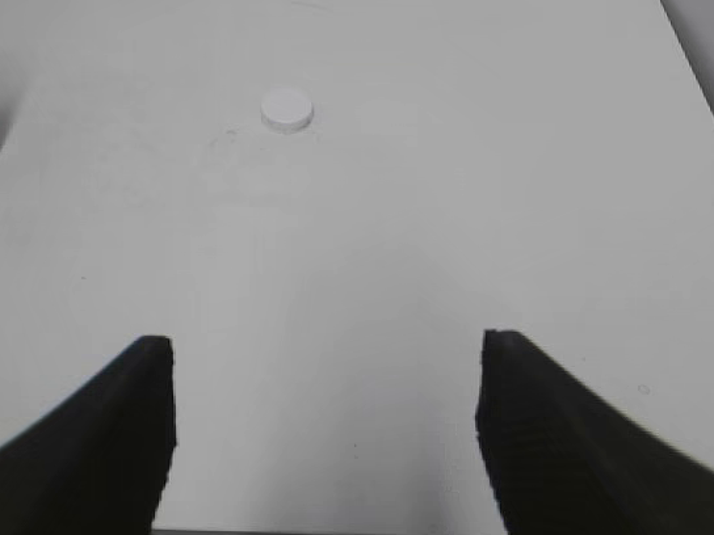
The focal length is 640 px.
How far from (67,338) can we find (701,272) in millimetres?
384

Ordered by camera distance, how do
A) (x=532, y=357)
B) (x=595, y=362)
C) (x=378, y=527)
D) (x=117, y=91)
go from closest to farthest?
1. (x=532, y=357)
2. (x=378, y=527)
3. (x=595, y=362)
4. (x=117, y=91)

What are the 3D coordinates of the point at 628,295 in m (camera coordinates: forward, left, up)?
(0.402, -0.165, -0.017)

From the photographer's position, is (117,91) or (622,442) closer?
(622,442)

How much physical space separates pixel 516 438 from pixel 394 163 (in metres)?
0.356

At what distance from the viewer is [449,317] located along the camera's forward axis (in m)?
0.384

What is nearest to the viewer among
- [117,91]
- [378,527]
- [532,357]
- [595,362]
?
[532,357]

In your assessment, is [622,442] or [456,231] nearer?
[622,442]

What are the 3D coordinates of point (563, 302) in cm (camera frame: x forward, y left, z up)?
(39.6, -12.5, -2.1)

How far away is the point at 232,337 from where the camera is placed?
36.4 cm

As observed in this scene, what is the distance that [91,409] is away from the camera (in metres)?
0.090

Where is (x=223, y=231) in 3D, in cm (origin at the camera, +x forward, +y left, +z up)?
(40.2, 8.4, 2.3)

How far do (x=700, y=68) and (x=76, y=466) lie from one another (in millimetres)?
610

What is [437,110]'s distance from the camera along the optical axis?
478mm

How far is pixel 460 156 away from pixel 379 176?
0.061m

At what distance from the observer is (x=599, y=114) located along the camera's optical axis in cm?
48.8

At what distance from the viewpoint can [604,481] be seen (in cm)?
7.6

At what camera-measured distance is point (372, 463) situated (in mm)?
332

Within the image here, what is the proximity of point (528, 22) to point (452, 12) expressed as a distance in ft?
0.209

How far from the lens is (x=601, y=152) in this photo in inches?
18.38

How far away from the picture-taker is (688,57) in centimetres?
56.9
